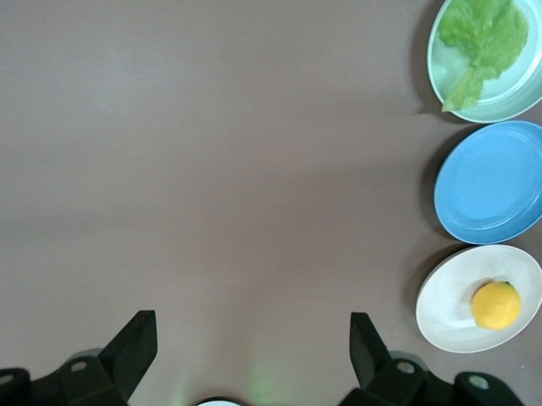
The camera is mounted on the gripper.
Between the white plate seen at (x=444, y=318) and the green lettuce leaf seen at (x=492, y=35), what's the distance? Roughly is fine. 471 mm
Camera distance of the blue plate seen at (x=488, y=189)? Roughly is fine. 520 mm
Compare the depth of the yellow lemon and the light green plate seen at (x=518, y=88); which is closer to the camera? the light green plate
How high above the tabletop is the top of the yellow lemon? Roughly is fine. 65 mm
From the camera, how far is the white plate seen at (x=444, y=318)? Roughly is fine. 606 mm
